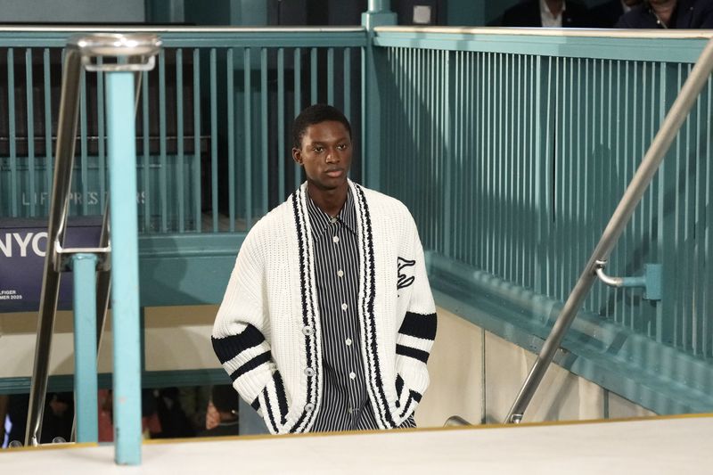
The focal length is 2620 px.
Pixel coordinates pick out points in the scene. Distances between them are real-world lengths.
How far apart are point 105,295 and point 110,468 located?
3.06 meters

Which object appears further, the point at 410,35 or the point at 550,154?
the point at 410,35

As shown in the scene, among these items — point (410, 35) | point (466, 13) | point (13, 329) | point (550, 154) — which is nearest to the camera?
point (550, 154)

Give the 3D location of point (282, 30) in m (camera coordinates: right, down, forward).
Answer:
(-0.41, -1.15, 14.59)

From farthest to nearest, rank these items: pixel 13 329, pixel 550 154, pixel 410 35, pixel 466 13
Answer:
pixel 466 13
pixel 13 329
pixel 410 35
pixel 550 154

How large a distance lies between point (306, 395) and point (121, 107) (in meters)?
3.07

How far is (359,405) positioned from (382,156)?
7.70 metres

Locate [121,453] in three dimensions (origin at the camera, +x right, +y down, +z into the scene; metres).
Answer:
(-0.39, 0.36, 4.39)

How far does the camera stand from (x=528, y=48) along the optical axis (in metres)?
10.5

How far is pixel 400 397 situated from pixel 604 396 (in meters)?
1.77

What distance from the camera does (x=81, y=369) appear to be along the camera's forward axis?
5.24m

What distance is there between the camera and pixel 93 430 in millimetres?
5301

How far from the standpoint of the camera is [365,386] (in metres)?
7.33

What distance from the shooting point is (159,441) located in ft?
15.5

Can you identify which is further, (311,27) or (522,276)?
(311,27)

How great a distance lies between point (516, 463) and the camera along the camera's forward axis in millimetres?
4455

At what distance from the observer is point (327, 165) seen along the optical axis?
7.57 metres

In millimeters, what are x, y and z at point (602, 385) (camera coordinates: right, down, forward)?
(840, 504, 8934)

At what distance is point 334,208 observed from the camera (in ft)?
24.7

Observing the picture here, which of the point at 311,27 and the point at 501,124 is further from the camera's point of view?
the point at 311,27

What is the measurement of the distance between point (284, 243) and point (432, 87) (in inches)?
224

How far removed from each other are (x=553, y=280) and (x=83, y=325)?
5162 mm

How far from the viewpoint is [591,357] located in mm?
9234
